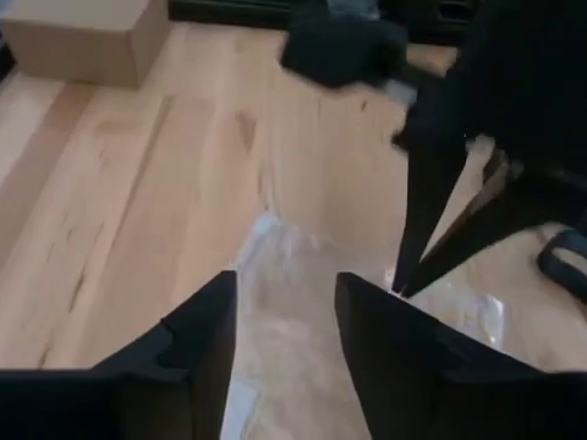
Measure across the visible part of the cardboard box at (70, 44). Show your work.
Real size: about 12.3 cm
Opposite edges: (9, 44), (162, 44)
Size in the image = 162 - 9 = 153 px
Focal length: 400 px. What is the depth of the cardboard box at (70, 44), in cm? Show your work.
Distance from the camera = focal length * real size / size in the image = 400 * 12.3 / 153 = 32.2 cm
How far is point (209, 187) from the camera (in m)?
0.275
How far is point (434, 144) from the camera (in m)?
0.145
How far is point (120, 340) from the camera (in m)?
0.208
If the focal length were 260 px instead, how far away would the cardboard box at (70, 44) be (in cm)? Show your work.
Distance from the camera = focal length * real size / size in the image = 260 * 12.3 / 153 = 20.9 cm
